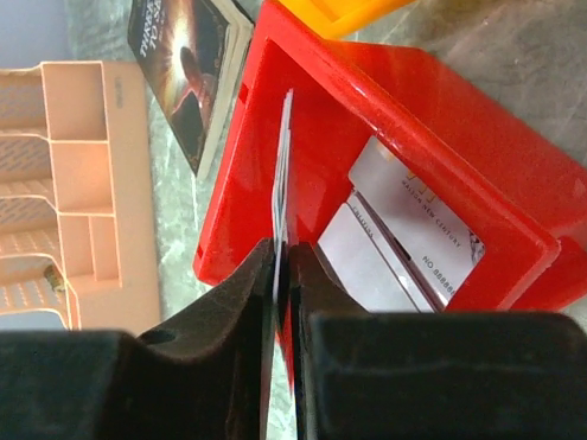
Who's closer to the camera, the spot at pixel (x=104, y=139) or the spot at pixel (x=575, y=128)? the spot at pixel (x=575, y=128)
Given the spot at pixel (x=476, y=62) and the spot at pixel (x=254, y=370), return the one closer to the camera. the spot at pixel (x=254, y=370)
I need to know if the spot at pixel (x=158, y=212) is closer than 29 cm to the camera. no
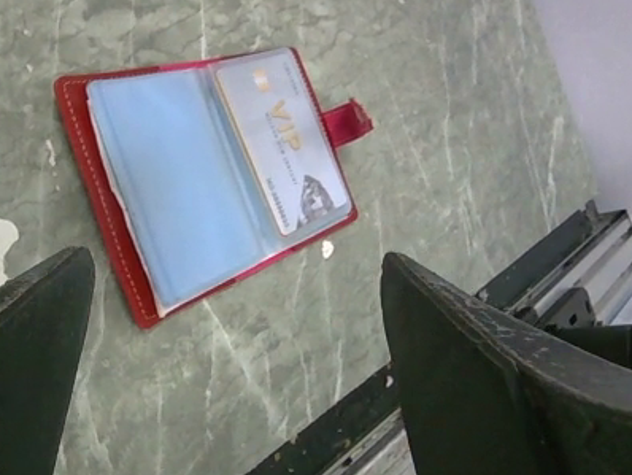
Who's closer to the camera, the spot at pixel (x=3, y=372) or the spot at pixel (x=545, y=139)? the spot at pixel (x=3, y=372)
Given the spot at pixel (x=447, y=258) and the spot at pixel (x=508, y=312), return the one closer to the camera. the spot at pixel (x=447, y=258)
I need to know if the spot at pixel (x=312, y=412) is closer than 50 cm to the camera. yes
